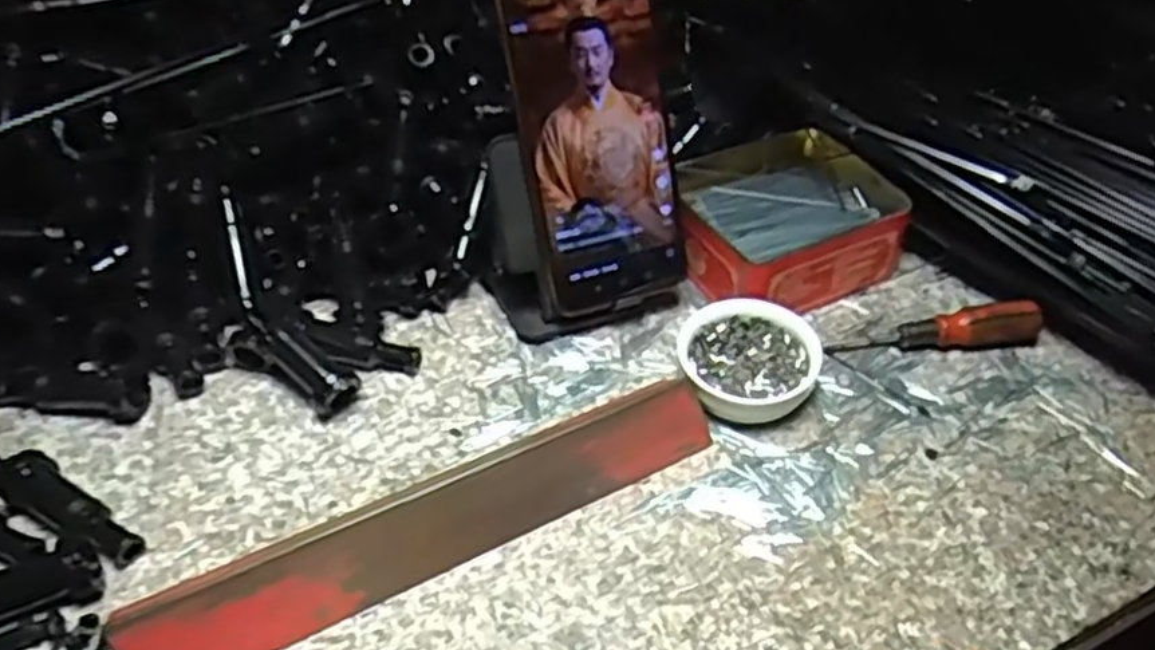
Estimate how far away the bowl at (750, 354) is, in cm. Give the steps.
Opposite edges: (675, 354), (824, 354)
Physical span ~ 7.7 cm
Span in the image = 824 - 675 = 149 px
Focal length ~ 920 px
Distance from the camera = focal length * physical span / span in the image = 920 * 7.7 / 149 = 47.5 cm
